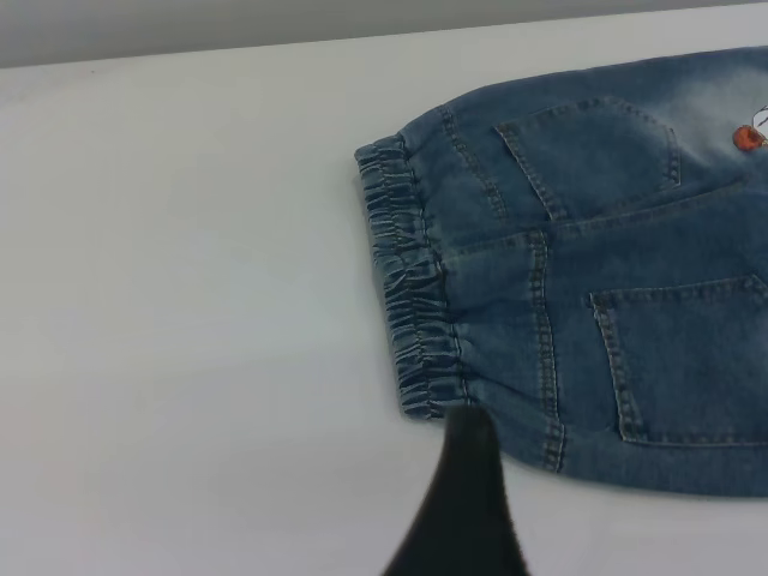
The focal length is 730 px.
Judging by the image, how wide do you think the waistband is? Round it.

4 cm

